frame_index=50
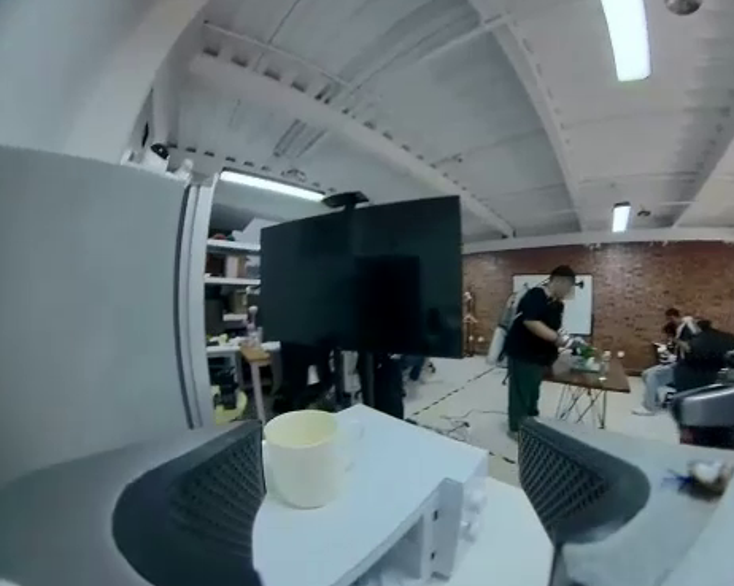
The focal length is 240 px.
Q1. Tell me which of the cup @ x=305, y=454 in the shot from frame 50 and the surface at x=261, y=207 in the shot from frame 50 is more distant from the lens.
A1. the surface at x=261, y=207 in the shot from frame 50

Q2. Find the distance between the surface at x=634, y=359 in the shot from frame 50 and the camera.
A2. approx. 2.41m

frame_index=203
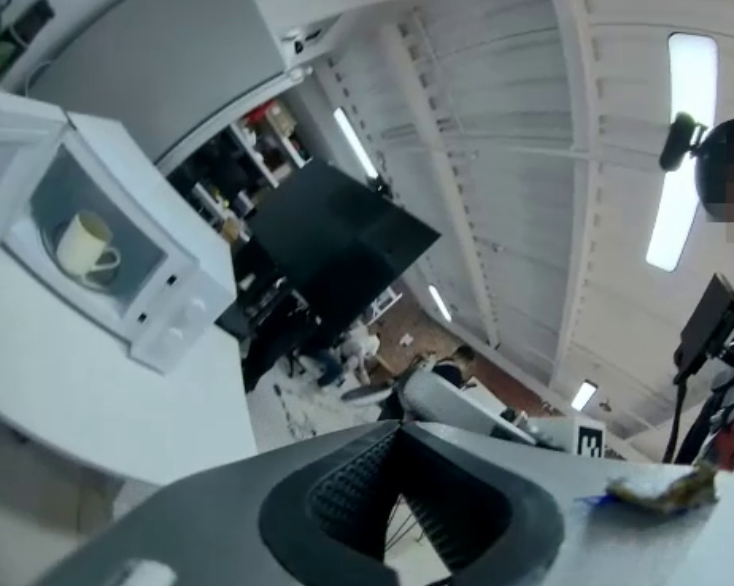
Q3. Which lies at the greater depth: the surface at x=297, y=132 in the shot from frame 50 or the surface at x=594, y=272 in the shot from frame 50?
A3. the surface at x=594, y=272 in the shot from frame 50

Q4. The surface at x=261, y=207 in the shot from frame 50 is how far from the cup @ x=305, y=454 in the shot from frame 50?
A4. approx. 3.95m

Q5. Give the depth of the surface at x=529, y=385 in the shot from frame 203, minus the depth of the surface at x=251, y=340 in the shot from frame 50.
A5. 1.39m

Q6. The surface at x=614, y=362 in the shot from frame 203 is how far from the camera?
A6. approx. 1.89m

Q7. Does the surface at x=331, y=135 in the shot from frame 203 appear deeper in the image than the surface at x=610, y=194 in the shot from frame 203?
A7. yes

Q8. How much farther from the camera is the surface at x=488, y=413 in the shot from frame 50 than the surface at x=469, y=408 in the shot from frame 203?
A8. 2.16m

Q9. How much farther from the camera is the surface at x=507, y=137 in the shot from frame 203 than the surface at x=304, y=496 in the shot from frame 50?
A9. 1.34m

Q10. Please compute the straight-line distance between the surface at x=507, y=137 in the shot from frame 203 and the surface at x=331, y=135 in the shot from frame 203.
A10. approx. 2.88m

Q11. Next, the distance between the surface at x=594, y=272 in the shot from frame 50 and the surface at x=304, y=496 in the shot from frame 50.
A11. approx. 5.18m

